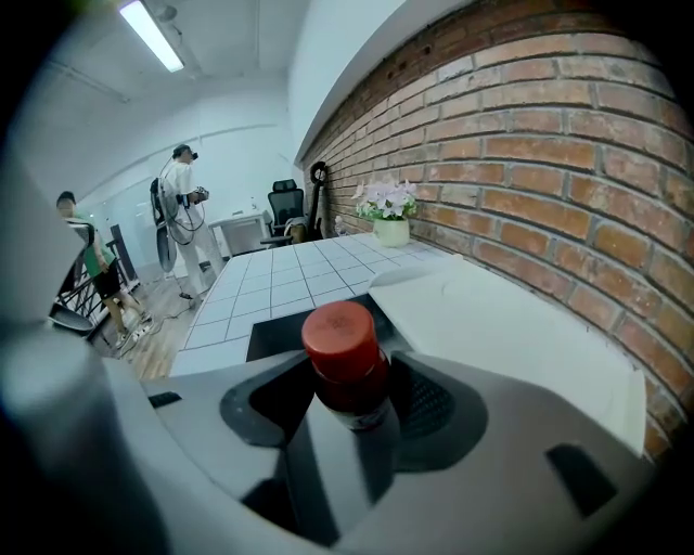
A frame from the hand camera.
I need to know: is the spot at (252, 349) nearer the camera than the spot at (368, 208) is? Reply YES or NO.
YES
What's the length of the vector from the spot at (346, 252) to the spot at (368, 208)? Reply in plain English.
About 132 millimetres, straight-line.
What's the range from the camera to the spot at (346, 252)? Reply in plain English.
Roughly 450 millimetres from the viewpoint.
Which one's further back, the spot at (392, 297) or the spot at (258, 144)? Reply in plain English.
The spot at (258, 144) is the more distant one.
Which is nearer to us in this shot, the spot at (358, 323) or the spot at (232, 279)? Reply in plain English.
The spot at (358, 323) is closer.
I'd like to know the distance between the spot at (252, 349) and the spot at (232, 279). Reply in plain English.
Roughly 298 millimetres.
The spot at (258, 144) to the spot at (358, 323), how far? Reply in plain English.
About 3245 millimetres apart.
